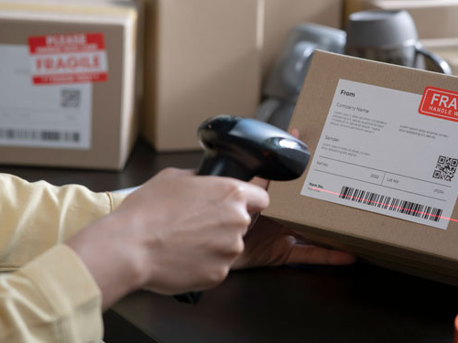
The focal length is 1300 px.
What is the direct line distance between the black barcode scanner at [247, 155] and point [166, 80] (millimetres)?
491
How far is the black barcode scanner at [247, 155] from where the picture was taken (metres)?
0.967
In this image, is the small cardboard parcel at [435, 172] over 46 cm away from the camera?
Yes.
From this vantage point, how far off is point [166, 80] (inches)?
56.6
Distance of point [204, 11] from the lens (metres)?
1.434
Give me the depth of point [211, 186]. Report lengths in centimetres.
95.9
